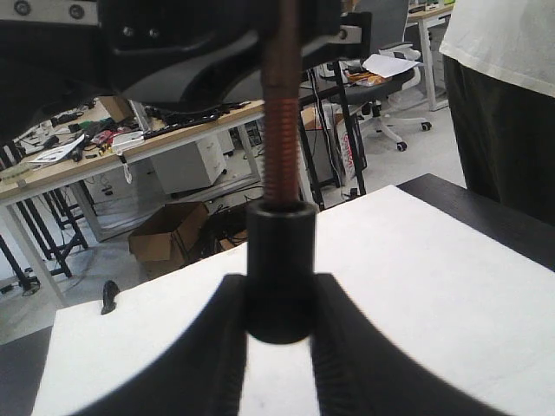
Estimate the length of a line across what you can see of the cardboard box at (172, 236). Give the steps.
Real size ~ 36.1 cm
Edges: (133, 253), (203, 224)
Size in pixels = sqrt((203 - 133)**2 + (253 - 224)**2) = 76 px
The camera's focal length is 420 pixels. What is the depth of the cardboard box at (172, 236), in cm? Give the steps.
Distance = focal length * real size / size in pixels = 420 * 36.1 / 76 = 199.5 cm
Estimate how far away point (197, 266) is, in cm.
68.5
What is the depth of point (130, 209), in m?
3.193
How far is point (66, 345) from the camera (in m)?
0.587
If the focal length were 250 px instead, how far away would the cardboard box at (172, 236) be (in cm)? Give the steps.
Distance = focal length * real size / size in pixels = 250 * 36.1 / 76 = 118.8 cm
